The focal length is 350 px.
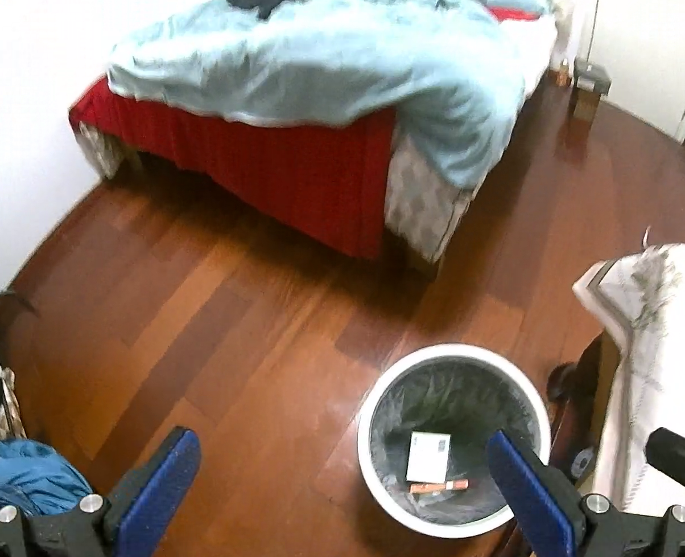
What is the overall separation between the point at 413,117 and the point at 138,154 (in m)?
1.40

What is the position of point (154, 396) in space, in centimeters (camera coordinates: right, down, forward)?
(-46.6, 27.5, 72.8)

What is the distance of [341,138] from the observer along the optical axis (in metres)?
0.60

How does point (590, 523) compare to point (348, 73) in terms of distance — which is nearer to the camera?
point (590, 523)

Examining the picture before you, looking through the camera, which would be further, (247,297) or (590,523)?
(247,297)

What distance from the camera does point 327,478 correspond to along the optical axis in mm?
592

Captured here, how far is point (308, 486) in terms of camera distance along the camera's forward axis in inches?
23.07

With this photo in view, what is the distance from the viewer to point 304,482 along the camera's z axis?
0.59 metres

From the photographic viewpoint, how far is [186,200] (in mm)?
1171

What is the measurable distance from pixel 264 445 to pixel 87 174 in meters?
1.48

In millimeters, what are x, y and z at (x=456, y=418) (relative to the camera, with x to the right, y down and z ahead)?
(198, 238, 541)

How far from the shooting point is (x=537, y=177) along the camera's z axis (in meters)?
1.08

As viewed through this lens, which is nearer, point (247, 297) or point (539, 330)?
point (539, 330)

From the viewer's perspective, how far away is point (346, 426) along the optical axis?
0.65 m

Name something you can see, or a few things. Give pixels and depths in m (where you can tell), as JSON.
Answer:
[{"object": "bed", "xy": [317, 89], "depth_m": 0.522}, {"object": "white box", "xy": [429, 456], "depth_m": 0.521}, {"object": "orange-red wrapper", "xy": [440, 487], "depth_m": 0.480}, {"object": "white round trash bin", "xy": [386, 487]}]

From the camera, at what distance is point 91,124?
3.506 feet

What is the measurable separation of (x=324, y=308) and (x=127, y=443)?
601mm

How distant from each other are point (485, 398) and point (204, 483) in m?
0.58
